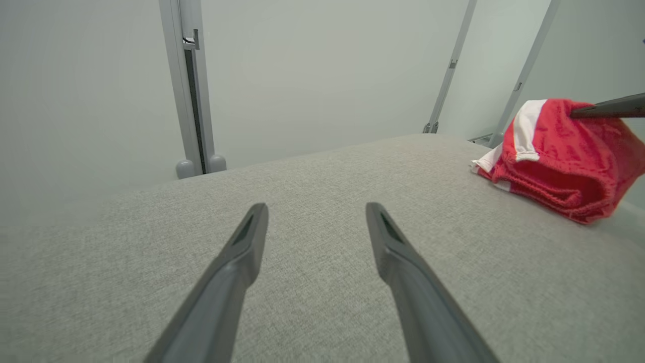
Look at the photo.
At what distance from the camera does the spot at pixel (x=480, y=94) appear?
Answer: 109.1 centimetres
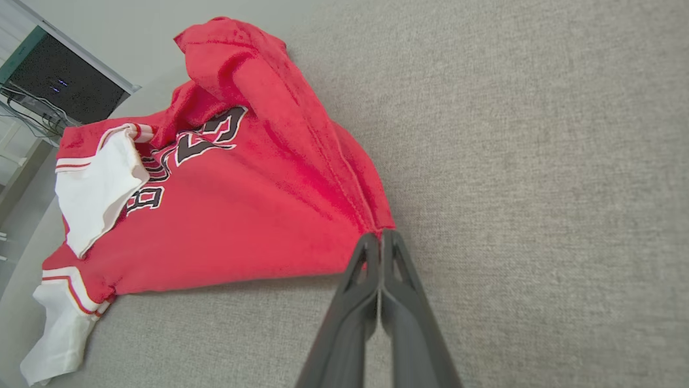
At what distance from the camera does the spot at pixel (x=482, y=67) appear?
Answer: 18.0 centimetres
